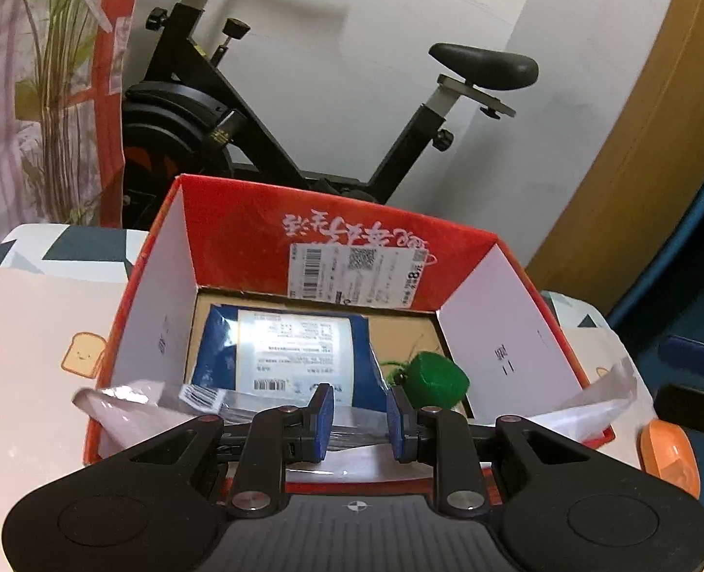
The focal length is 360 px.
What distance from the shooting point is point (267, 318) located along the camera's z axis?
27.3 cm

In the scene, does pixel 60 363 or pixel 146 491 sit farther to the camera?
pixel 60 363

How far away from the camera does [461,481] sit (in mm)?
61

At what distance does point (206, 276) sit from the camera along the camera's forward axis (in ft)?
1.039

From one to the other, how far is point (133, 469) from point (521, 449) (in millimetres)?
86

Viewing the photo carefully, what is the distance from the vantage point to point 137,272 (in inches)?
6.88

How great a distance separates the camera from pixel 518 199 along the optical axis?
0.796 meters

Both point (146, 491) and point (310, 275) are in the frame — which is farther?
point (310, 275)

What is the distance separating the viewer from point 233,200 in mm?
274

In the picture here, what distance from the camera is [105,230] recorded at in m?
0.370

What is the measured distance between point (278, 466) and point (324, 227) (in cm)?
25.3

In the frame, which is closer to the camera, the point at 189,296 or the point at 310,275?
the point at 189,296

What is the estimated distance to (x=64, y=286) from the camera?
0.935 ft

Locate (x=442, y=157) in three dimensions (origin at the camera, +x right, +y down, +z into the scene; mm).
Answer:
(292, -423, 1115)

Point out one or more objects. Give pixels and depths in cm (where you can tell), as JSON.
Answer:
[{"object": "black exercise bike", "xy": [249, 125], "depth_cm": 71.5}, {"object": "tan wooden panel", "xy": [657, 150]}, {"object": "white wall", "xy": [375, 43], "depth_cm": 84.3}, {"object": "red box", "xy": [229, 213], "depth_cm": 28.1}, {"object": "desk", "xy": [30, 291]}, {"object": "clear plastic bag", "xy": [351, 437]}]

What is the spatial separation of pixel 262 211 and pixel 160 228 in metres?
0.094

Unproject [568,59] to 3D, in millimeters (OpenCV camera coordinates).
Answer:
(501, -545, 619)

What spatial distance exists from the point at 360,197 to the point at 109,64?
1.776 ft
